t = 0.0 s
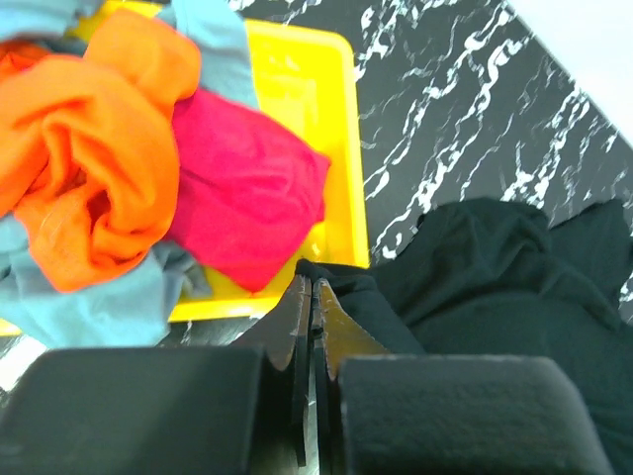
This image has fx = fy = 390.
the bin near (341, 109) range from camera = 35.5 cm
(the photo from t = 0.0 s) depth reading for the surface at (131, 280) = 23.3 cm
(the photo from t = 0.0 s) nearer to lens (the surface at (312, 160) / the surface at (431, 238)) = the surface at (312, 160)
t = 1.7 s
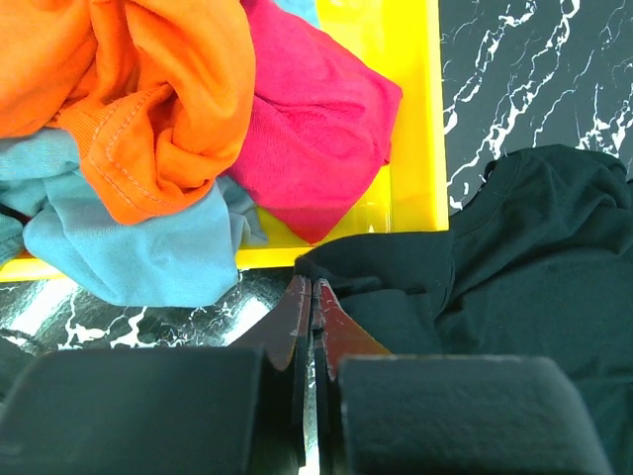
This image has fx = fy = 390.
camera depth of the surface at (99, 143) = 14.9 cm
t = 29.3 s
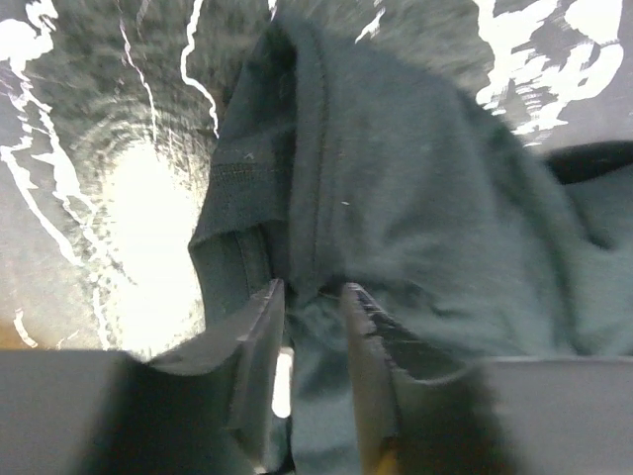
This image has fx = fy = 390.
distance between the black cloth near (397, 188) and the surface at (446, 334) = 7.7 cm
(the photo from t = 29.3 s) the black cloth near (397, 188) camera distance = 14.2 cm
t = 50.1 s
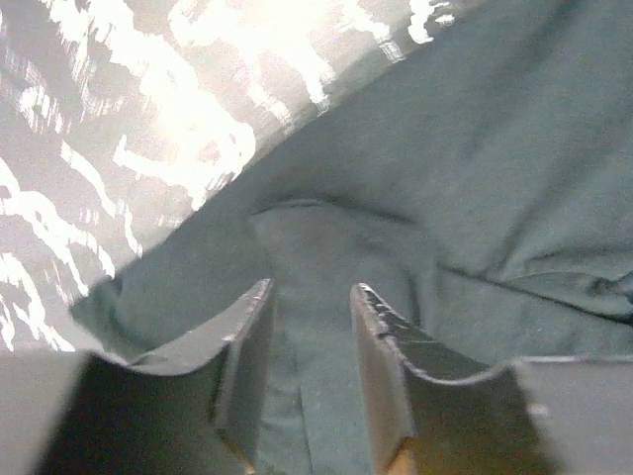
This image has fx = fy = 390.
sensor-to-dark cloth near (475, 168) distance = 20.9 cm
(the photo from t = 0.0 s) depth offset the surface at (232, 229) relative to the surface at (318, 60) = -6.6 cm
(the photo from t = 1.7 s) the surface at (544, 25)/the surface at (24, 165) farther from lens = the surface at (544, 25)
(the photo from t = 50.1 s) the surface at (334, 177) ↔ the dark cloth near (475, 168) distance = 7.7 cm
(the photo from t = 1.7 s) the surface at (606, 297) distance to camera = 42.5 cm
